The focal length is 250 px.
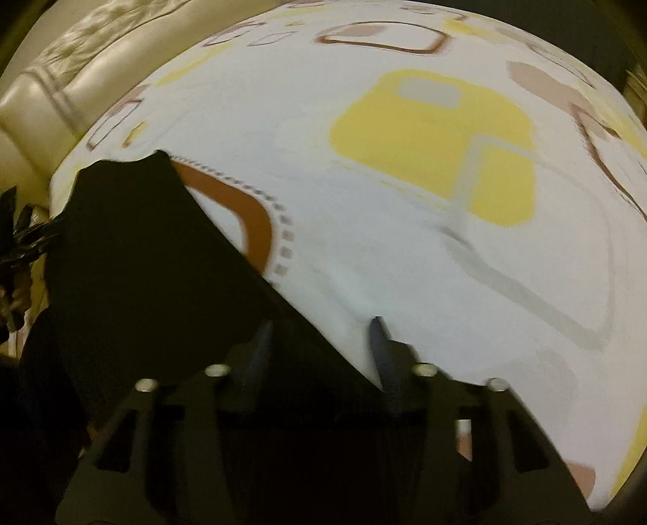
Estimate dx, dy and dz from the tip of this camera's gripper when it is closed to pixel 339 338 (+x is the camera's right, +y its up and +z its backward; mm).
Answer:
(7, -3, 6)

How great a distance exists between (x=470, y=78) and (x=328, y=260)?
12.23 inches

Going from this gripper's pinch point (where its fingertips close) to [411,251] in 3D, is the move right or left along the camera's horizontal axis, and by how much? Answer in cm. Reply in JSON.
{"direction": "right", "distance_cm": 4.9}

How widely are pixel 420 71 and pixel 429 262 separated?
269mm

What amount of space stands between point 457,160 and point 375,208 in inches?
3.21

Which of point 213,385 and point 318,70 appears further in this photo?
point 318,70

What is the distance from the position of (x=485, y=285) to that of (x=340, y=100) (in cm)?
21.4

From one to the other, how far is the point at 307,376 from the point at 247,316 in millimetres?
49

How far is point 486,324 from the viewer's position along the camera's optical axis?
0.11m

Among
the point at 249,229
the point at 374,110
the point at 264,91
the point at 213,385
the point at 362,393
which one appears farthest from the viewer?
the point at 264,91

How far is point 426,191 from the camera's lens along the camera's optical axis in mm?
151

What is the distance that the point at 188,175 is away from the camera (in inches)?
8.11

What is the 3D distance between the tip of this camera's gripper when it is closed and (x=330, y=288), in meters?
0.02

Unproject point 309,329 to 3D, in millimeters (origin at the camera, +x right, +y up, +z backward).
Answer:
(-8, -35, -128)

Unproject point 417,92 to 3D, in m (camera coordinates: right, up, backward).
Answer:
(0.099, 0.180, -0.204)

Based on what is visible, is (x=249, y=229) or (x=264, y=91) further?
(x=264, y=91)

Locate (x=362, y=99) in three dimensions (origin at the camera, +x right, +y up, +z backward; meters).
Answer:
(0.039, 0.163, -0.208)

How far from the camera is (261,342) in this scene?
10.1 centimetres

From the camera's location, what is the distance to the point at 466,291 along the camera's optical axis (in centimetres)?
12.0

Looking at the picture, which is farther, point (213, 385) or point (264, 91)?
point (264, 91)

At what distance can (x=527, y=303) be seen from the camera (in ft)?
0.36

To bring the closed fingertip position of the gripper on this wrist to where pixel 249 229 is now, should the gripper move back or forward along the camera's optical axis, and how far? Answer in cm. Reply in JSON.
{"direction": "forward", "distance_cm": 3.3}

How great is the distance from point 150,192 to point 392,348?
0.25 metres

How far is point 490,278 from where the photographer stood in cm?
12.0

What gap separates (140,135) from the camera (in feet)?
1.01

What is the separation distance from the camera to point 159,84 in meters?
0.48

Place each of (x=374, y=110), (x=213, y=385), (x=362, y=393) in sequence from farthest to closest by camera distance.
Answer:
1. (x=374, y=110)
2. (x=362, y=393)
3. (x=213, y=385)
